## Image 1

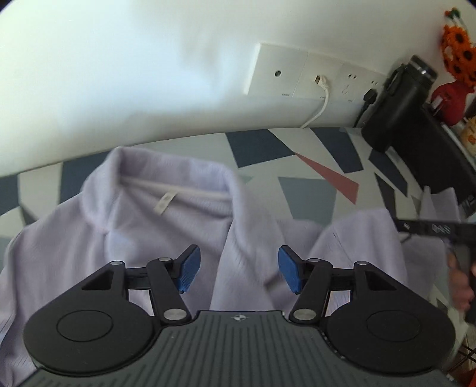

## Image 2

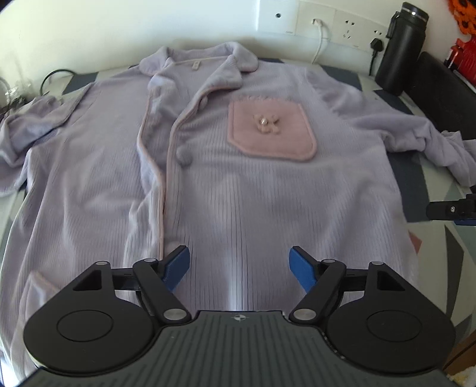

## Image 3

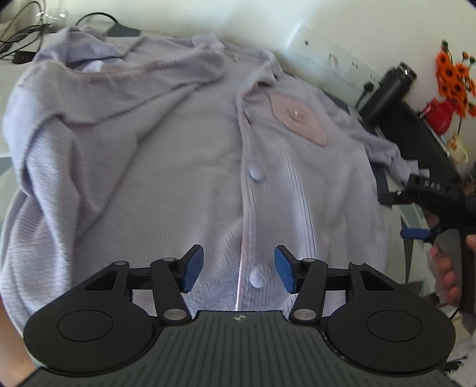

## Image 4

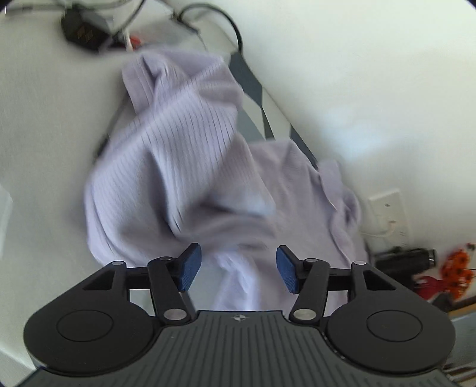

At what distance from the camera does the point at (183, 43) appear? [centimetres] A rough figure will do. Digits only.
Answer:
25
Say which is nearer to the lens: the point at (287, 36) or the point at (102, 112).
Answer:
point at (102, 112)
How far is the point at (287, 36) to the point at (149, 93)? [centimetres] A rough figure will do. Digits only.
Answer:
28
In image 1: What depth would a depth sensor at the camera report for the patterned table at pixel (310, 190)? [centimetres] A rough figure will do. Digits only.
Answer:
32
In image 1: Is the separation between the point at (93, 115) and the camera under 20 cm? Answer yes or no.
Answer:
No.
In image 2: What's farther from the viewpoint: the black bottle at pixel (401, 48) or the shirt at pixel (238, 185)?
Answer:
black bottle
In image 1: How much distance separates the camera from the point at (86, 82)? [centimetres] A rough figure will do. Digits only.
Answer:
20
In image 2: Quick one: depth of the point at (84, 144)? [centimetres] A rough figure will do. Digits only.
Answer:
25
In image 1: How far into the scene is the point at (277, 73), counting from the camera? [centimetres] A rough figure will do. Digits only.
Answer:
30
